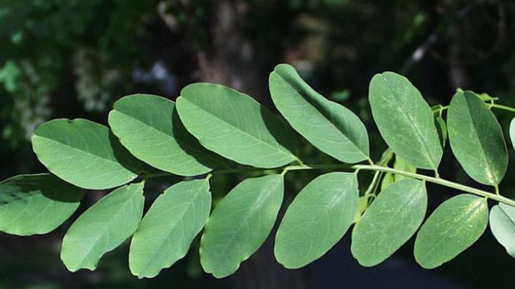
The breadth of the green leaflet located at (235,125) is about 0.9 inches.
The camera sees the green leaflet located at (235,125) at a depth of 14.3 inches.
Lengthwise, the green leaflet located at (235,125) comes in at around 1.7 inches.
